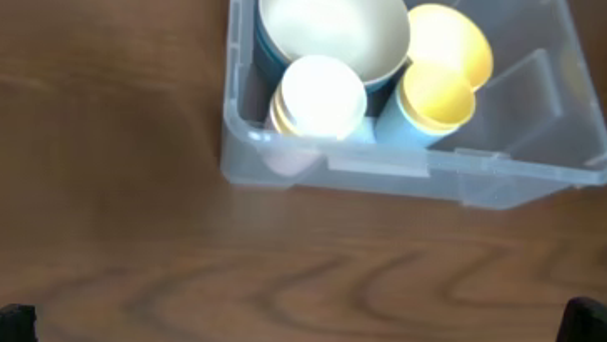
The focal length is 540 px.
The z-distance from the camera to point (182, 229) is 0.515 m.
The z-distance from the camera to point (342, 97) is 0.475 m.
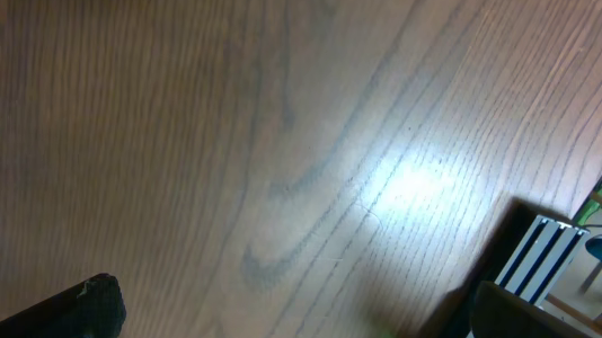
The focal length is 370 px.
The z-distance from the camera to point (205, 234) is 0.275 m.
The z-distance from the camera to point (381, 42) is 0.247 m.
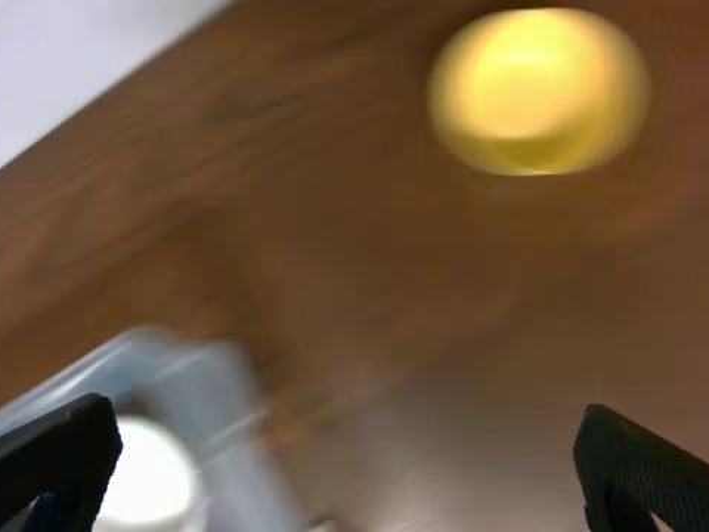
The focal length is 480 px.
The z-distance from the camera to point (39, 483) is 0.072 m.
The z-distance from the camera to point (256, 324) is 0.395 m.
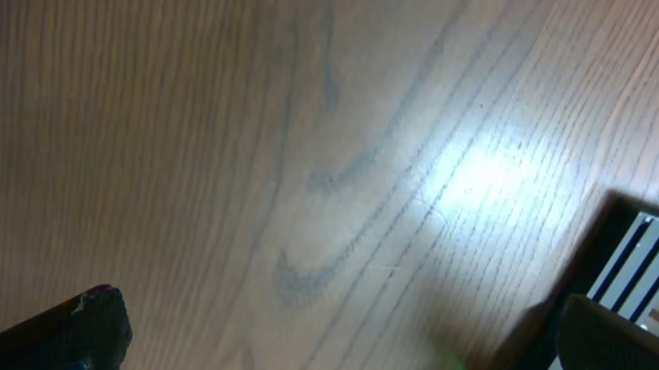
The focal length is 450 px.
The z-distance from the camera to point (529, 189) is 0.294 m.
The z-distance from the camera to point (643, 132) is 0.288 m.
